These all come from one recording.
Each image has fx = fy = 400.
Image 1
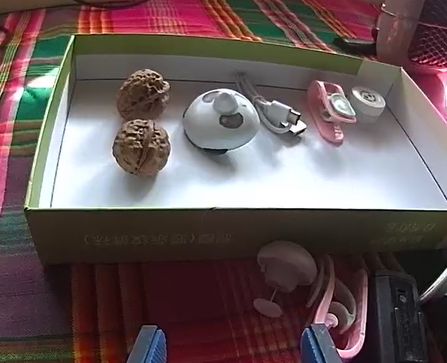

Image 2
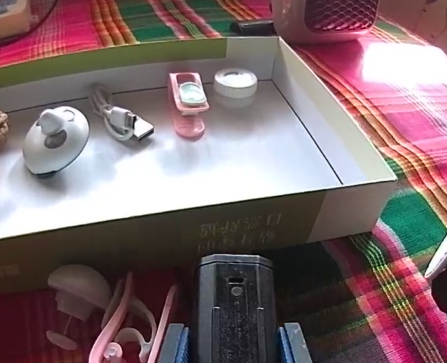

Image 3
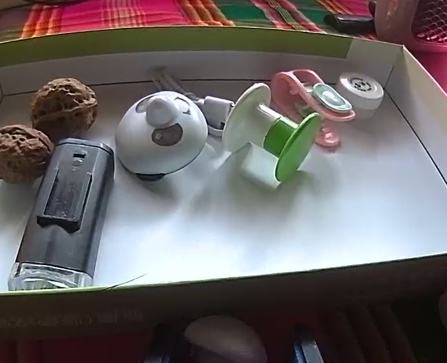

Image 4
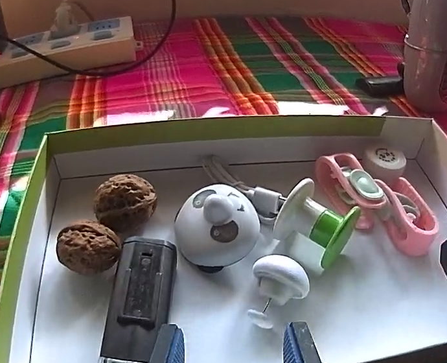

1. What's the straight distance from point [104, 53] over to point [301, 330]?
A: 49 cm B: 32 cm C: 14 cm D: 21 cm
B
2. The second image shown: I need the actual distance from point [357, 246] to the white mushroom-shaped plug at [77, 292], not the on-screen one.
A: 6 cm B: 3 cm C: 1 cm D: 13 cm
D
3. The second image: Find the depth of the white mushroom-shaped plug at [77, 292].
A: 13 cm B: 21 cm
A
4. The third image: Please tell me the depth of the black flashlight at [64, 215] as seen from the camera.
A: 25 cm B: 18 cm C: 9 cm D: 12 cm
D
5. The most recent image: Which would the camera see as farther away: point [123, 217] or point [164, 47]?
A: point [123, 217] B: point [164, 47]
B
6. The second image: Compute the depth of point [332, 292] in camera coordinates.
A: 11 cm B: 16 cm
B
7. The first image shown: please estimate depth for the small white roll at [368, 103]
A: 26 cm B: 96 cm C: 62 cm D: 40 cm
A
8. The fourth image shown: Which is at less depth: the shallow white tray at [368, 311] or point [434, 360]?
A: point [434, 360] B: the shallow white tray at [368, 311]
A
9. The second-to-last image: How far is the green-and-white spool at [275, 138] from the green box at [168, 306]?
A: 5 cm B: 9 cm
B
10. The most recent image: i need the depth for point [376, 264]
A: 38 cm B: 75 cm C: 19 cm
C
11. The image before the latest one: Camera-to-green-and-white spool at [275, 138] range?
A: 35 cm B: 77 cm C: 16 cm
C
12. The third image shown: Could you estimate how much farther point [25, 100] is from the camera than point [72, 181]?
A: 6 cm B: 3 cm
A
